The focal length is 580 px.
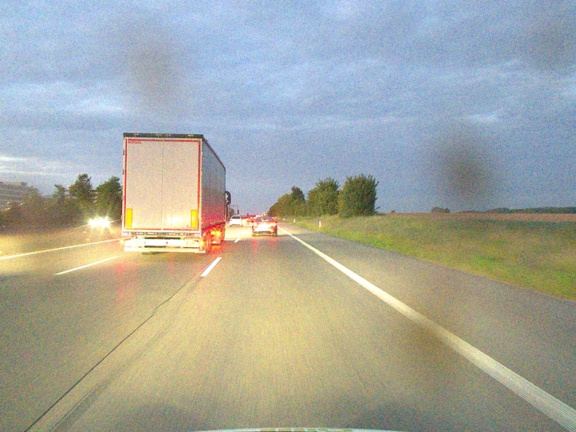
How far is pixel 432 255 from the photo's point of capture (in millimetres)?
20985

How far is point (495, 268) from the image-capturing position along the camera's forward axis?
15.2 metres

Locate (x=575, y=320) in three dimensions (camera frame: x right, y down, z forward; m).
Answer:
(4.30, 1.49, 8.81)

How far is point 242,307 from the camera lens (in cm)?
967

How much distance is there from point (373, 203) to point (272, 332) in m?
61.8

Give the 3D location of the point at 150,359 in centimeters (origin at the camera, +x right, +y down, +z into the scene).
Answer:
(-145, 145, 611)

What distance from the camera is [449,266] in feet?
59.1

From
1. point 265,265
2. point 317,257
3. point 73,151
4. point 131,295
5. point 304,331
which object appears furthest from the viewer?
point 317,257

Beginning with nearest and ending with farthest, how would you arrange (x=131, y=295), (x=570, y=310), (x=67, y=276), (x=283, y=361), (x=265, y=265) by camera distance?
(x=283, y=361), (x=570, y=310), (x=131, y=295), (x=67, y=276), (x=265, y=265)

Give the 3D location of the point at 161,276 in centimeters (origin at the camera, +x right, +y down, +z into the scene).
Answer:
(-314, 143, 1443)

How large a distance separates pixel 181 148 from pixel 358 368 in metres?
12.6

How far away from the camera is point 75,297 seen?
414 inches

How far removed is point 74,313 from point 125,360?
10.6 ft

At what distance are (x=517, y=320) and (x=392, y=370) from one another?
147 inches

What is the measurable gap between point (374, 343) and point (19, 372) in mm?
3941

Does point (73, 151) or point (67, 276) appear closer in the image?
point (67, 276)

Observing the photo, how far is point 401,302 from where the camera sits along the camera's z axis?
10.5 m

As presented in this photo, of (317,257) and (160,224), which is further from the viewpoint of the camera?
(317,257)

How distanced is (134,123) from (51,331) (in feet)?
34.6

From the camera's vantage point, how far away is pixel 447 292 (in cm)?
1189

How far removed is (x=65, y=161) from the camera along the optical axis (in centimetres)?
1672

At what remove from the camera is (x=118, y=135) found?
1720 centimetres
